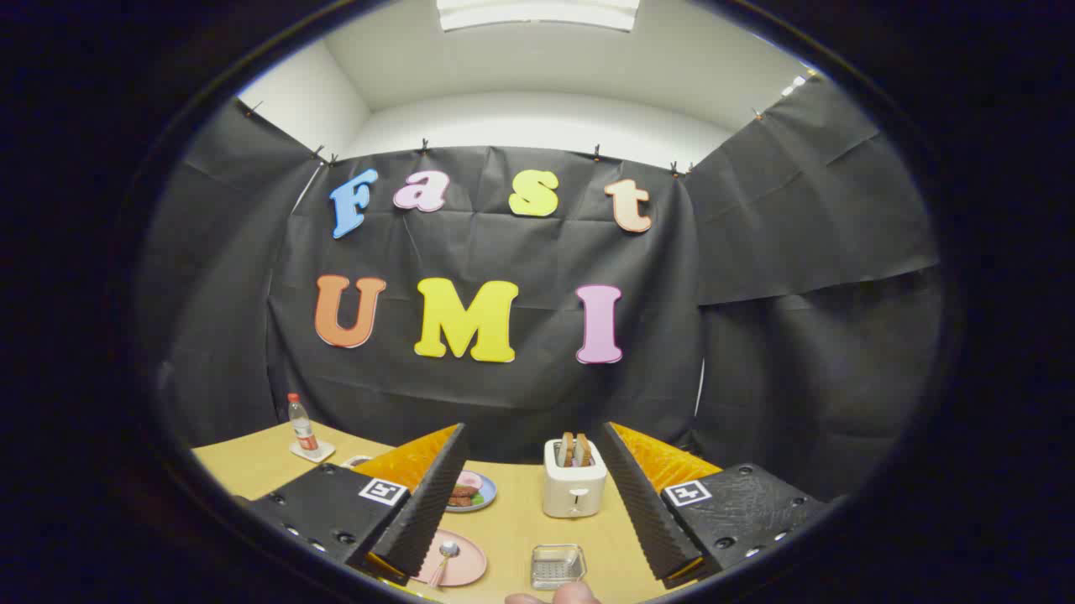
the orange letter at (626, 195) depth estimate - 107 cm
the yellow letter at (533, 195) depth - 102 cm
